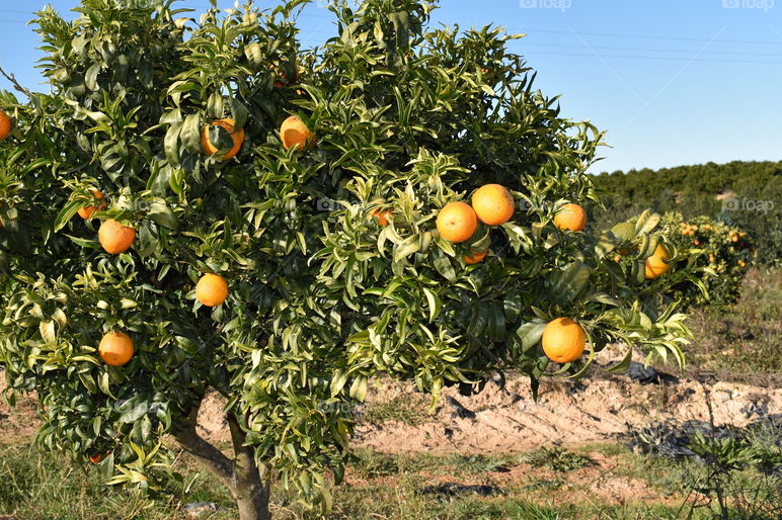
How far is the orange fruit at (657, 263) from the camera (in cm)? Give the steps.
Edges: (657, 245), (657, 278)
True size ≈ 11.4 cm
Size in the image = 278 - 245 = 33 px
Focal length ≈ 680 px
Depth = focal length * true size / size in the image = 680 * 11.4 / 33 = 234.9 cm
